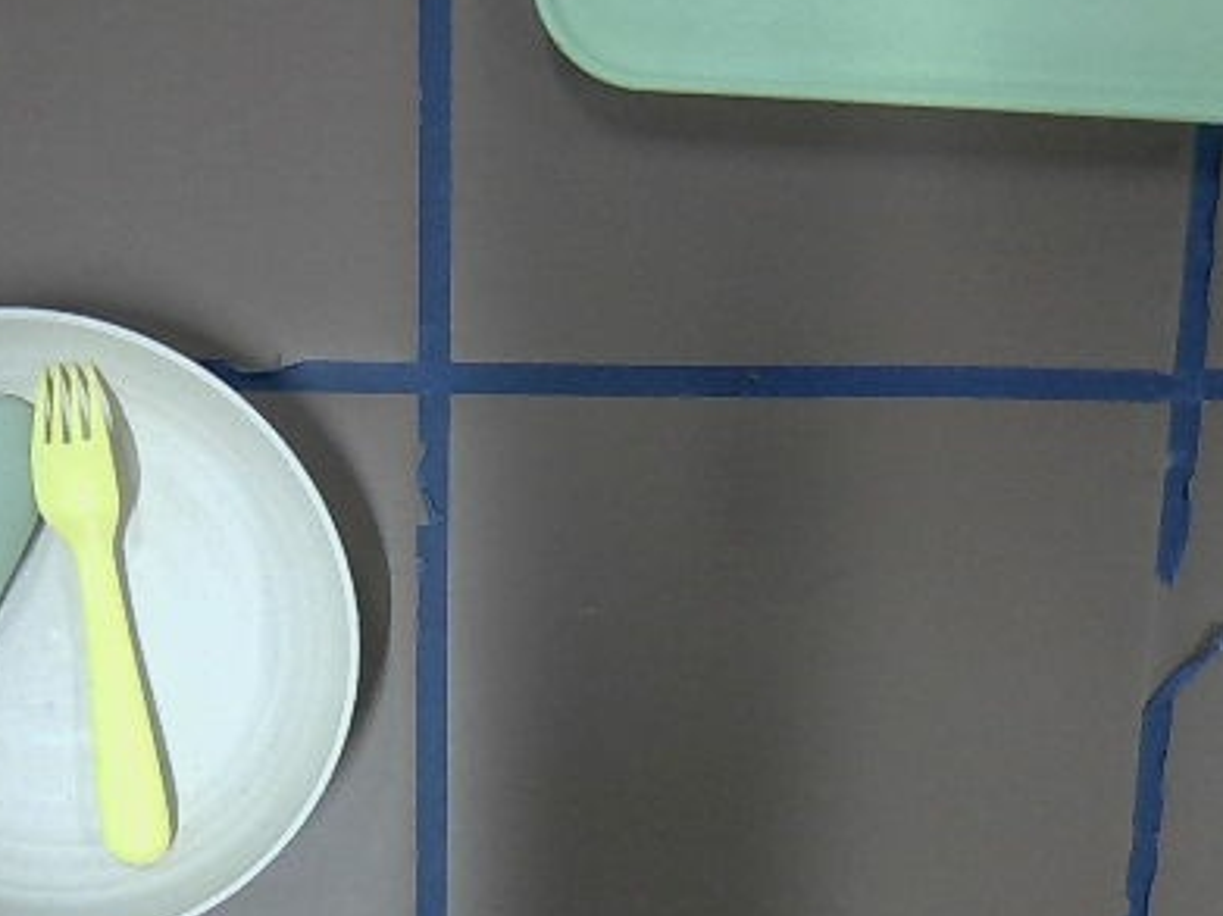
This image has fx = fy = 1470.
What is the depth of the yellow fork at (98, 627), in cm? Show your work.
Physical span ≈ 15.7 cm
Edges: (60, 367), (133, 862)
Span in pixels = √((133 − 60)² + (862 − 367)²) = 500 px
Distance from the camera = focal length × physical span ÷ span in pixels = 1470 × 15.7 ÷ 500 = 46.2 cm
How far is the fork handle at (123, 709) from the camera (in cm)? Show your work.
Physical span ≈ 10.3 cm
Edges: (105, 545), (141, 865)
Span in pixels = √((141 − 105)² + (865 − 545)²) = 322 px
Distance from the camera = focal length × physical span ÷ span in pixels = 1470 × 10.3 ÷ 322 = 47.0 cm
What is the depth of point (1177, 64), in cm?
44.4
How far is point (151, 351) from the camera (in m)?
0.430
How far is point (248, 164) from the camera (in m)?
0.446
